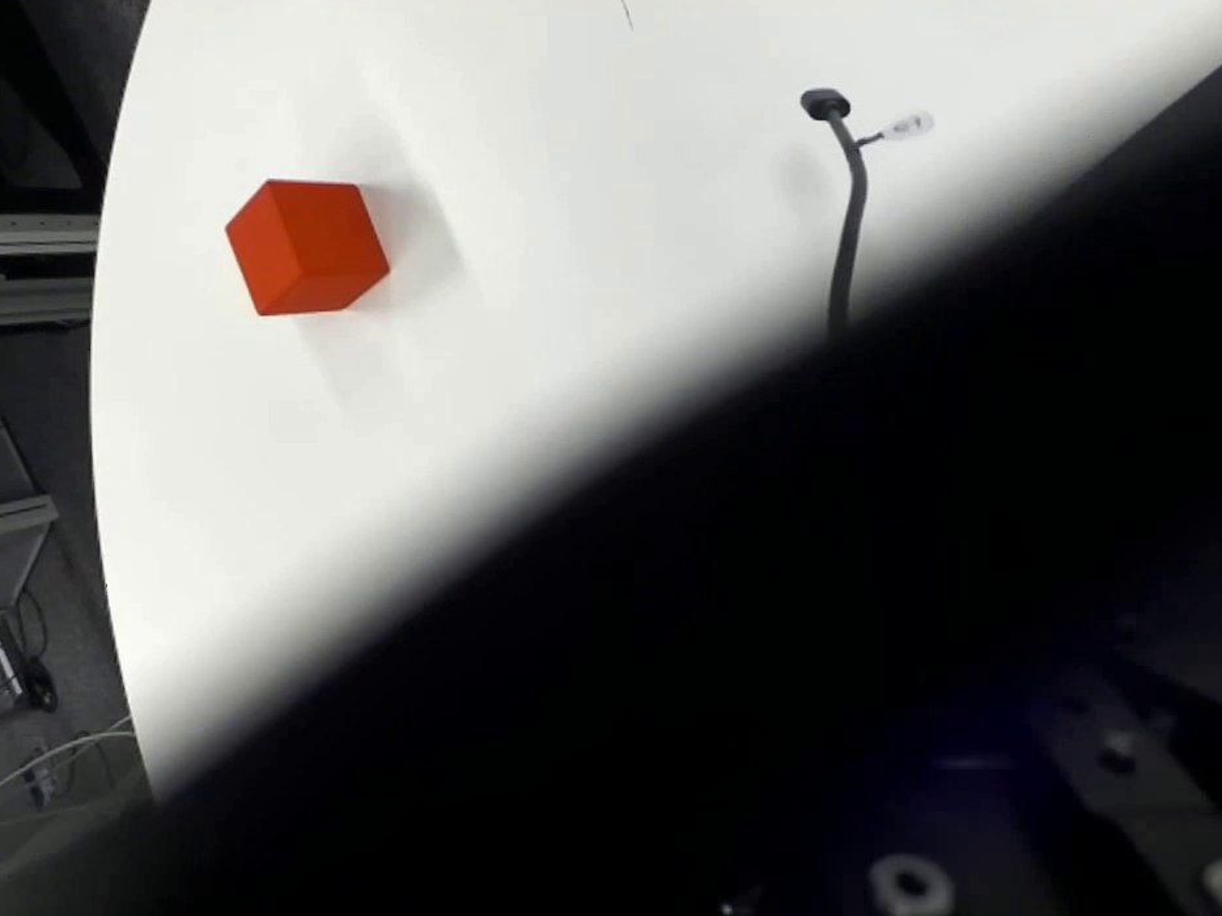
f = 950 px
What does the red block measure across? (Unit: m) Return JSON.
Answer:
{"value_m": 0.074}
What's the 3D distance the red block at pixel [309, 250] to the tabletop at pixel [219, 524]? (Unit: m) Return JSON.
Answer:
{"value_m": 0.303}
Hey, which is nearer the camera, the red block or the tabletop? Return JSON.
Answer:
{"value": "red block"}
